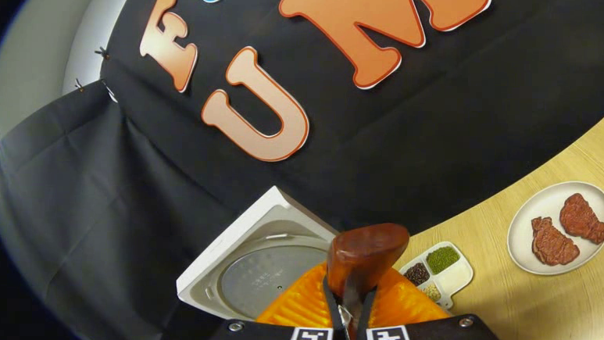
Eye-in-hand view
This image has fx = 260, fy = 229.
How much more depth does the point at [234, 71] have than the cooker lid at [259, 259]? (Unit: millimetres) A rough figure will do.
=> approximately 326 mm
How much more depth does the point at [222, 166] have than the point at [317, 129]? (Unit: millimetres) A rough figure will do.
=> approximately 214 mm
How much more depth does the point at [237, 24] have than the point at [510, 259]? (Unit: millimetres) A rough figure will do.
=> approximately 200 mm
